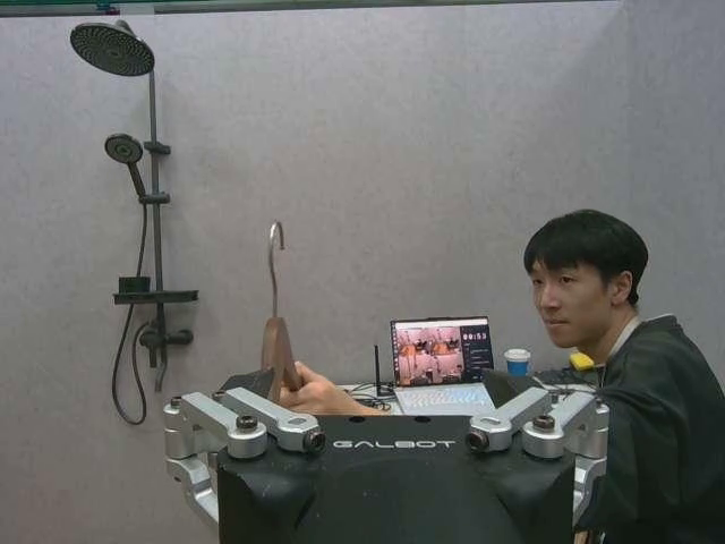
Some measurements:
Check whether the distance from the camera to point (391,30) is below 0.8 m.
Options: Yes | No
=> No
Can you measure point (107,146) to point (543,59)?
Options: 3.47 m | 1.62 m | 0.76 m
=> 1.62 m
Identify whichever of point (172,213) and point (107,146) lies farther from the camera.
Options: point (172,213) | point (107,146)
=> point (172,213)
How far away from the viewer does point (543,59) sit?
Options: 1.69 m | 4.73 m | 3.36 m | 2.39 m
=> 1.69 m
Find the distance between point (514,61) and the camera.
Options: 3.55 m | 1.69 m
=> 1.69 m
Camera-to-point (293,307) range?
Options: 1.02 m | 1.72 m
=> 1.72 m
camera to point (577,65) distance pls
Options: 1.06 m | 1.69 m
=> 1.69 m
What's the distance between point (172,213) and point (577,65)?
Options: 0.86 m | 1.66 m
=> 1.66 m
